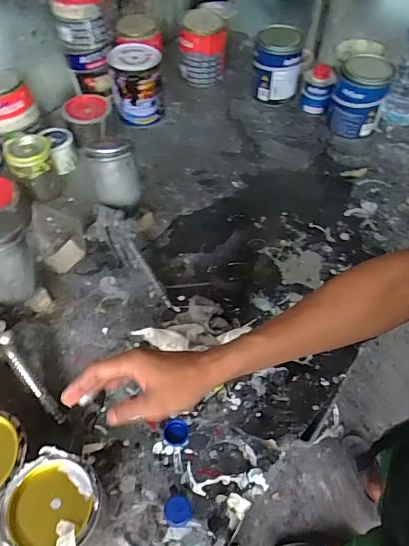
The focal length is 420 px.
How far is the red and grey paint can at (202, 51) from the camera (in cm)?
101.2
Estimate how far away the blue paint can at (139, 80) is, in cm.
91.9
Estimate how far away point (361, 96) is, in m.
0.84
